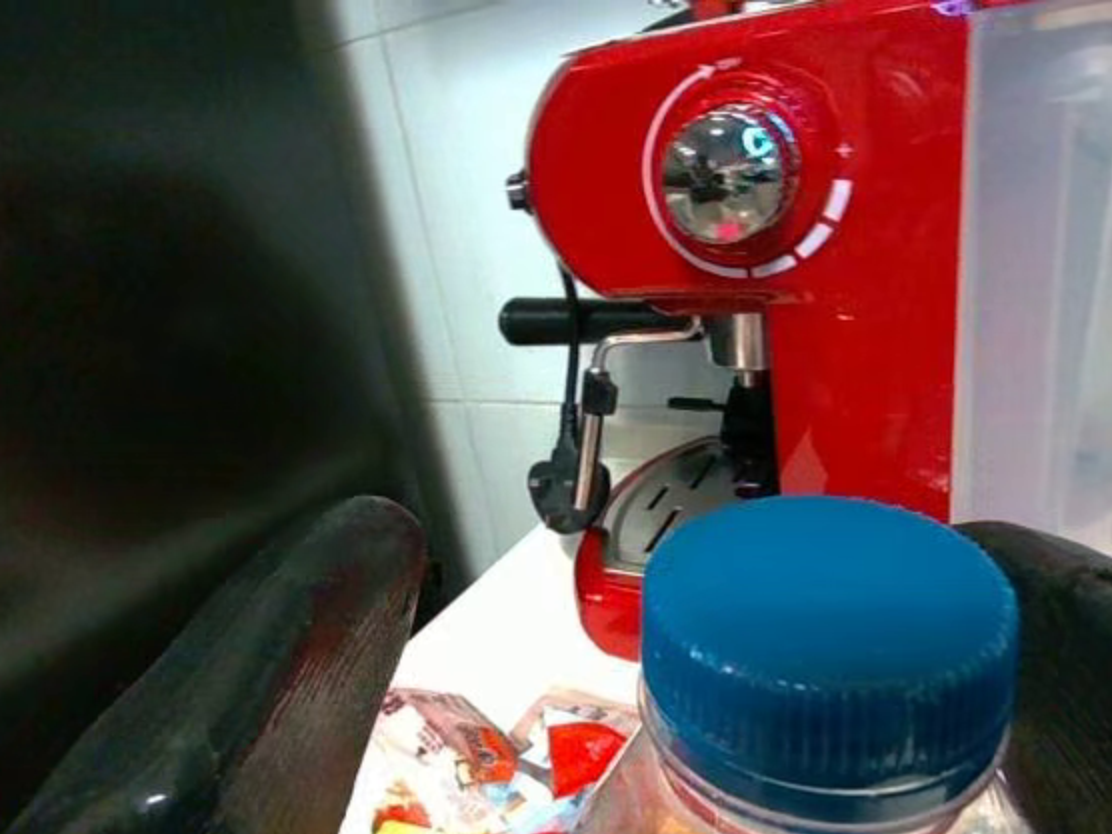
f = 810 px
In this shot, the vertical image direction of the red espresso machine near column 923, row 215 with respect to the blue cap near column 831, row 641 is up.
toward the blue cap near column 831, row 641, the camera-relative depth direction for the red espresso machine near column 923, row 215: closer
